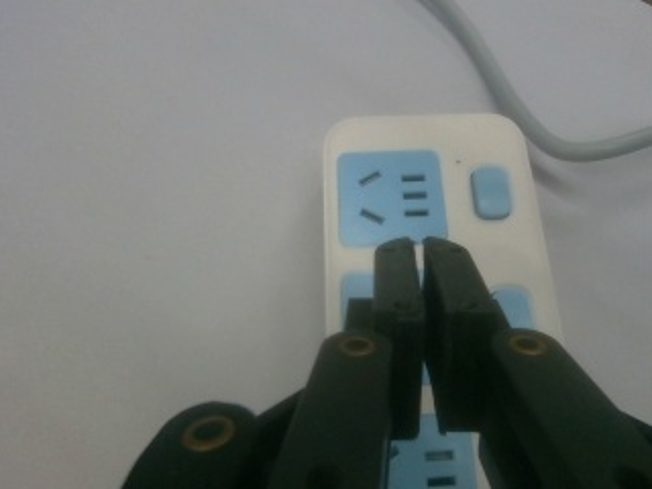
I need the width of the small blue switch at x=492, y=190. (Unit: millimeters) 12mm wide.
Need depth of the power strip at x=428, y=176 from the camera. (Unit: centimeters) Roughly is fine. Around 15cm.
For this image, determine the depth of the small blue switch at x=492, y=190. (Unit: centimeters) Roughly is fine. Approximately 15cm.
